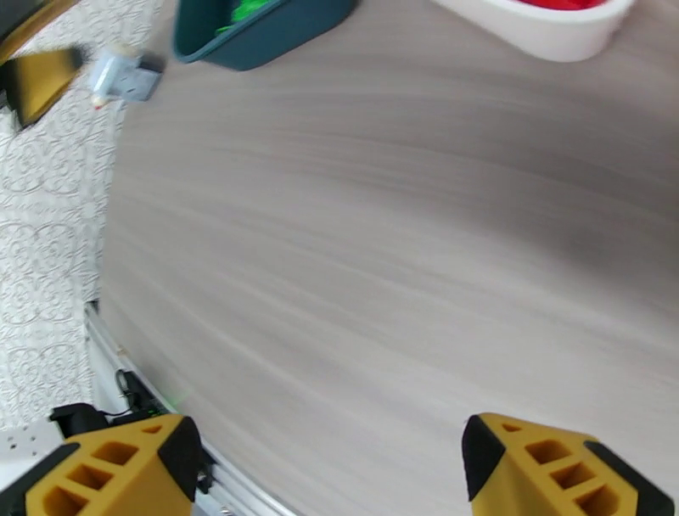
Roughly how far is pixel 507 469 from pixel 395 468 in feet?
0.56

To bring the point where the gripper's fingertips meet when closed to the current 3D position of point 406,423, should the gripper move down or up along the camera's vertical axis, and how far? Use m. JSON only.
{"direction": "down", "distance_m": 0.051}

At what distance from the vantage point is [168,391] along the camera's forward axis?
0.36 meters

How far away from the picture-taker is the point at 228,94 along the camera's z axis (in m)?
0.28

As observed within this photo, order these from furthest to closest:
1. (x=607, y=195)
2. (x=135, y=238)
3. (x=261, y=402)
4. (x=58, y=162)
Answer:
1. (x=58, y=162)
2. (x=135, y=238)
3. (x=261, y=402)
4. (x=607, y=195)

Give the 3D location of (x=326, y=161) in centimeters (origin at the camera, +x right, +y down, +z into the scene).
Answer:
(-0.7, -6.5, 22.8)

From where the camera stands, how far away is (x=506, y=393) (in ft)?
0.55

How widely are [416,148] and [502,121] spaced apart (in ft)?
0.17

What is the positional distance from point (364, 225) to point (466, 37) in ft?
0.44

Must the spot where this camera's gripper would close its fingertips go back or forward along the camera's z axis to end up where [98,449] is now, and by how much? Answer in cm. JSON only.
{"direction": "back", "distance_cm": 2.9}

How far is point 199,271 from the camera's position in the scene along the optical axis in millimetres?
310

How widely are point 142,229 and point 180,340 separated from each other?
14.4 cm

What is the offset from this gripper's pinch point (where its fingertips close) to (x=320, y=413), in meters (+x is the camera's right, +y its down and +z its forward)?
(-0.015, 0.060, 0.150)

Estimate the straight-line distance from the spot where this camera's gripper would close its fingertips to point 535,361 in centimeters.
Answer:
12.3

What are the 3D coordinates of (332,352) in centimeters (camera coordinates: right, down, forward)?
(-0.4, 6.0, 23.1)

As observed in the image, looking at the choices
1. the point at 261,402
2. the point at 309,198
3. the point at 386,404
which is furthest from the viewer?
the point at 261,402

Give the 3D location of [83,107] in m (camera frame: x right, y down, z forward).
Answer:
(-0.414, -0.251, 0.419)

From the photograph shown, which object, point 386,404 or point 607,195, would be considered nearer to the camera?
point 607,195

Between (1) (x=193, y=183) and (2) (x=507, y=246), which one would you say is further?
(1) (x=193, y=183)

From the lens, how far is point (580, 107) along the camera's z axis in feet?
0.45

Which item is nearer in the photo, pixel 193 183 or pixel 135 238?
pixel 193 183

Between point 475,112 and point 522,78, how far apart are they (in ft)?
0.12

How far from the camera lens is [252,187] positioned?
267mm

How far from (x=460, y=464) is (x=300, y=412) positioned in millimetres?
123

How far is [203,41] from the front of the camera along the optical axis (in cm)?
25.3

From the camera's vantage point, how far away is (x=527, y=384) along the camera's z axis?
162mm

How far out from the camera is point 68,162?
435mm
